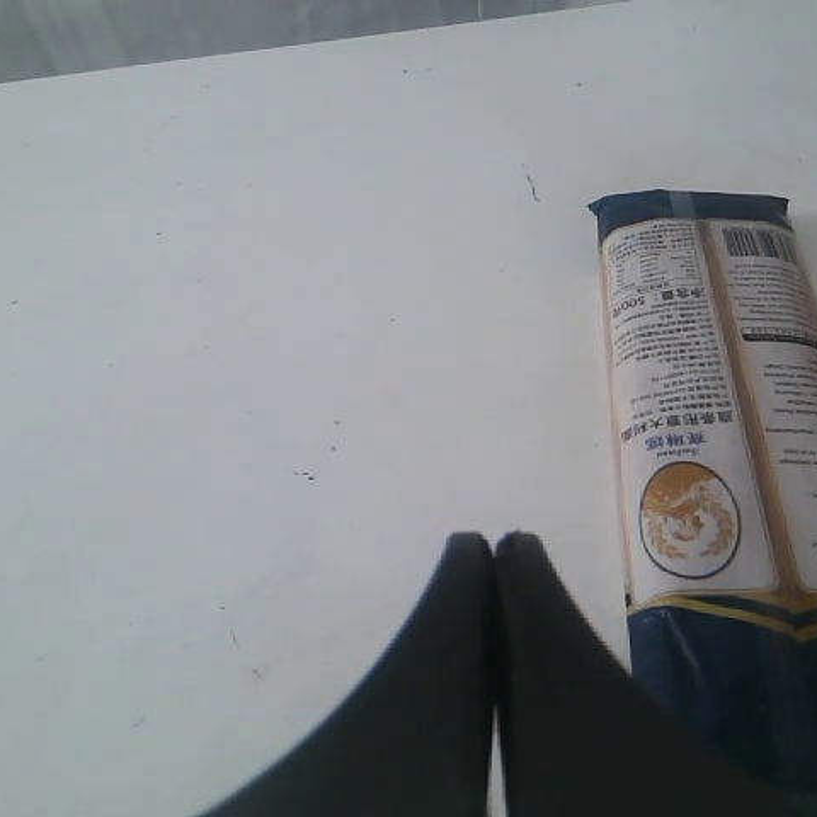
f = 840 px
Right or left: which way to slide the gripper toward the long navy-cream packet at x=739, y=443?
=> right
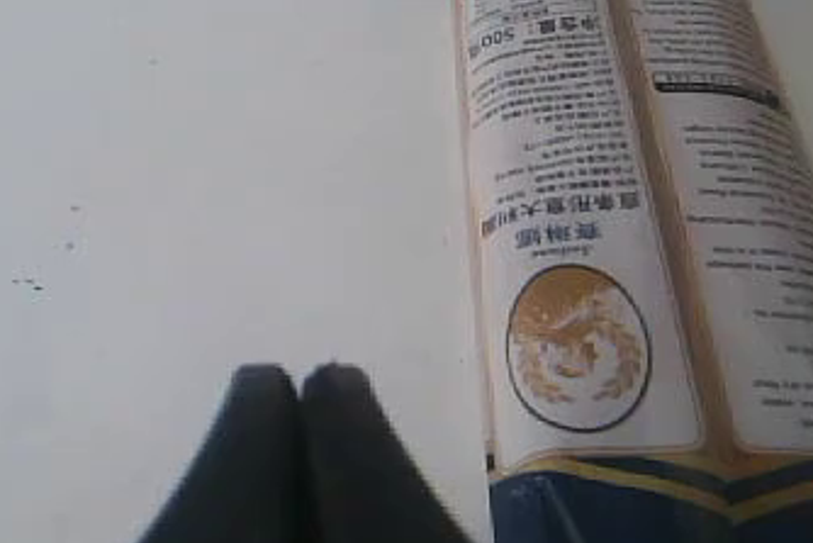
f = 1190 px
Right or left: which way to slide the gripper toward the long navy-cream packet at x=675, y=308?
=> right
